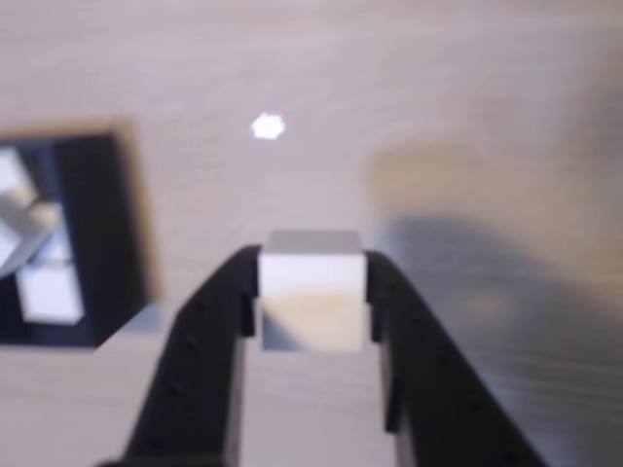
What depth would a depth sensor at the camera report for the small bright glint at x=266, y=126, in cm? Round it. 19 cm
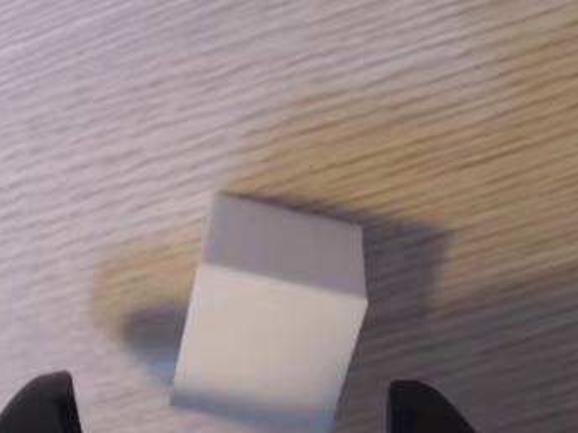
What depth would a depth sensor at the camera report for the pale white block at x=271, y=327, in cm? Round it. 11 cm
